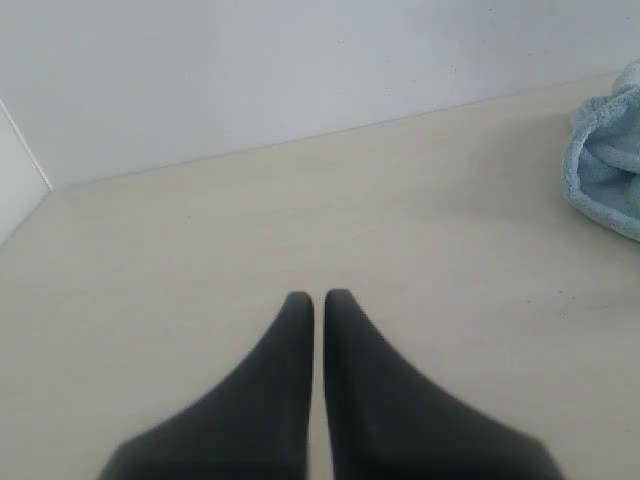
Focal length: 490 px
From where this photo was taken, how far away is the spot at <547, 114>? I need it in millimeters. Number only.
584
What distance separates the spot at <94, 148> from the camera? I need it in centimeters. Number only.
68.2
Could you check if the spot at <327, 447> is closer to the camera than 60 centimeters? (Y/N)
Y
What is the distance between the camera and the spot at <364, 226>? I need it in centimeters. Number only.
47.5
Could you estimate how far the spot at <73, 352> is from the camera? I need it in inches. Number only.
16.3
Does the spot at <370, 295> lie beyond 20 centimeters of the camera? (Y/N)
Y
